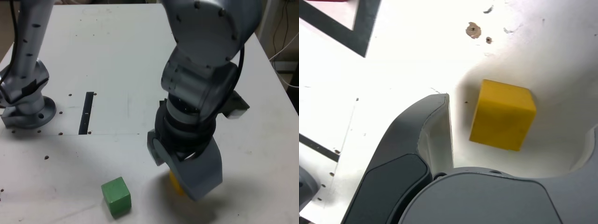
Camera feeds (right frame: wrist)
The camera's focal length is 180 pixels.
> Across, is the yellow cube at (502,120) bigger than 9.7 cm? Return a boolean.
False
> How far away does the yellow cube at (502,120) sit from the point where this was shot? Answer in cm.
About 13.3 cm from the camera.
